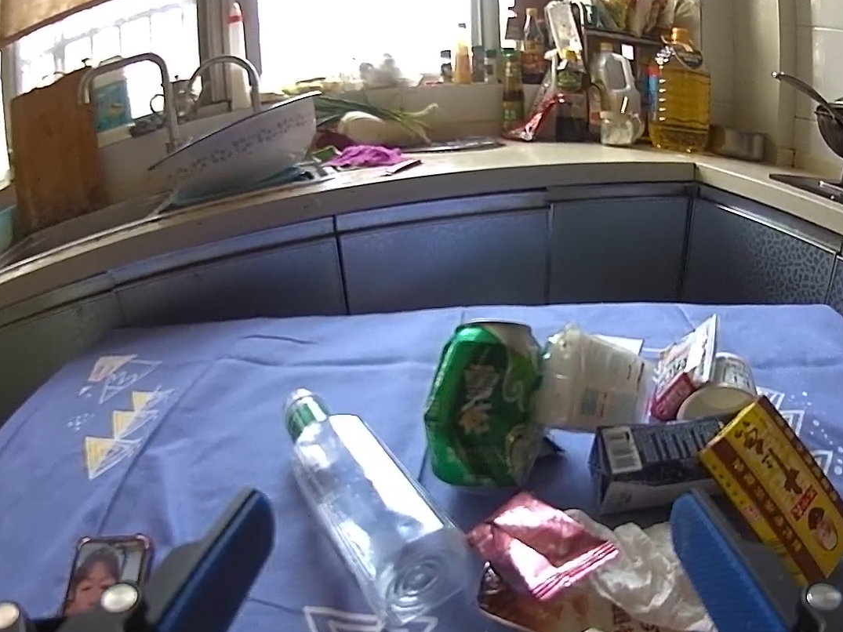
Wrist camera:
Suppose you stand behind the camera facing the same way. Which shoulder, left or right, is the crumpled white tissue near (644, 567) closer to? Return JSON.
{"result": "right"}
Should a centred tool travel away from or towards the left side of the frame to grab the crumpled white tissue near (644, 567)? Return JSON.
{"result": "away from"}
